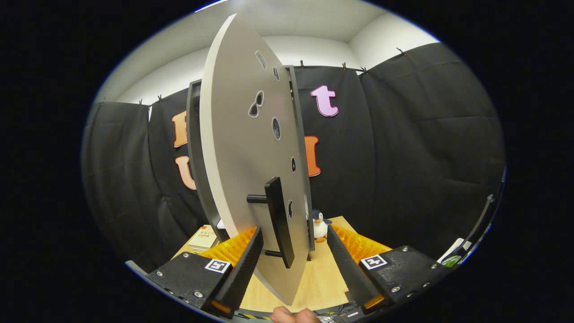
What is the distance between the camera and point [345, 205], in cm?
97.8 centimeters, roughly.
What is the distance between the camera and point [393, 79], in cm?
63.6 centimeters, roughly.
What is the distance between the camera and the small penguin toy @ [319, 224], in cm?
66.2 centimeters, roughly.
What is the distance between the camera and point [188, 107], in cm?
36.0 centimeters, roughly.
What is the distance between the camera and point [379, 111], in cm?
84.0 centimeters, roughly.
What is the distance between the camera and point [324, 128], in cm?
89.3 centimeters, roughly.
